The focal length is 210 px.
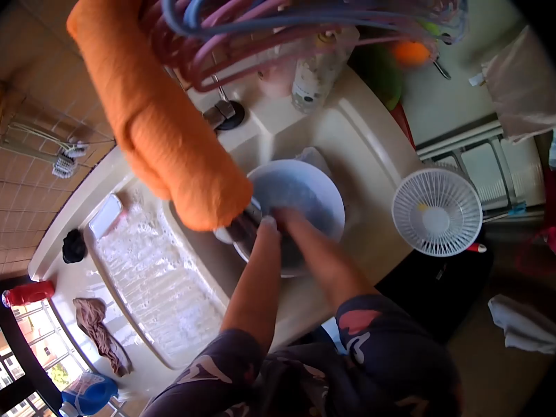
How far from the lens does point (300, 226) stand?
1.629ft

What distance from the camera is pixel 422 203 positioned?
1.191 feet

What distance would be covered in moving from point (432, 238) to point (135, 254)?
2.323ft

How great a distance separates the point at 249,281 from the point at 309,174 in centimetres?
31.2

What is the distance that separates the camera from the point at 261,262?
0.39m

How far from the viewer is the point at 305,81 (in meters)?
0.34

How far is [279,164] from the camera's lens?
0.54 m

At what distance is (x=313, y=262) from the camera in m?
0.40

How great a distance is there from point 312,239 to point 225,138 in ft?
0.95

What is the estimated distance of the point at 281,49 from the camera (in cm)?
33.1

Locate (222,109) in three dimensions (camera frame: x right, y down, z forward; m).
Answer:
(-0.110, -0.205, 0.398)

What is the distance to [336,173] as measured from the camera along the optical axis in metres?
0.65

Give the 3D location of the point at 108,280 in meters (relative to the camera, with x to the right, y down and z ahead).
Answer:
(-0.462, 0.199, 0.426)

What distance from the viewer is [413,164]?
0.47 meters

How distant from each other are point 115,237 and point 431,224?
29.97 inches

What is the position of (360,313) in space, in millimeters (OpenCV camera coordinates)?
(114, 139, 248)
